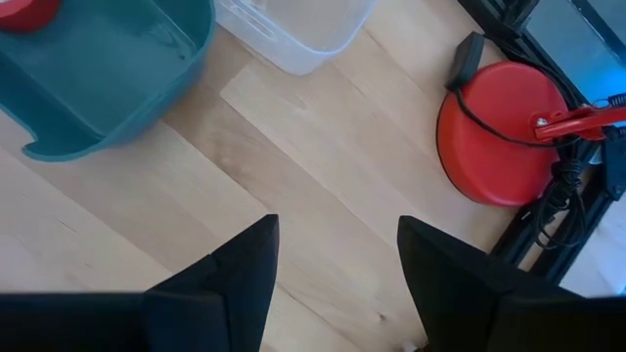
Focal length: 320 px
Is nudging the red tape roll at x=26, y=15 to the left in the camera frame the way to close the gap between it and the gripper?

No.

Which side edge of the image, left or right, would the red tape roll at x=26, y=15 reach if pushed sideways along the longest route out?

Right.

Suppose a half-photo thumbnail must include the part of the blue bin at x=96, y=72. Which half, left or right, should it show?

Left.

